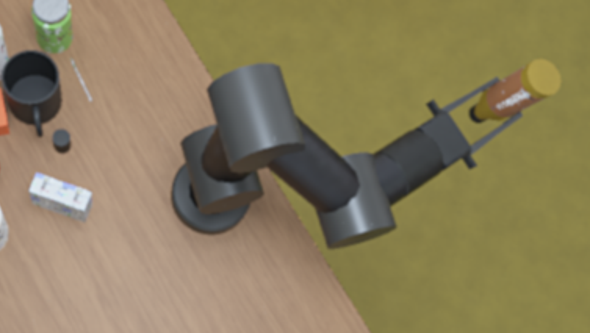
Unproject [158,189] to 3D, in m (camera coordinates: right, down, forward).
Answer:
(-0.215, 0.037, 1.448)

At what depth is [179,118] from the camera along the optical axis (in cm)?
149.1

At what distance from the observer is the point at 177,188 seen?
55.88 inches

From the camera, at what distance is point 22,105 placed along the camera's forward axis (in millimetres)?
1356

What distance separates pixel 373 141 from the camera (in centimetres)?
252.8

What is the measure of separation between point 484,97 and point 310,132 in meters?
0.379

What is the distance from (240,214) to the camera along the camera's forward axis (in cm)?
142.7

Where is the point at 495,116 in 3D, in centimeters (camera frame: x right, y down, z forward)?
(29.4, -7.4, 143.2)

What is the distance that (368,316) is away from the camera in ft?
7.818

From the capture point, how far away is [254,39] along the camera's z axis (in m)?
2.549

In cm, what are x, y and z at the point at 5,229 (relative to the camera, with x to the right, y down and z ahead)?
(-43.2, 9.3, 133.4)

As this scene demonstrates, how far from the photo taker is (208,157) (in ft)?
4.038

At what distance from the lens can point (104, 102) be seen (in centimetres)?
147.3
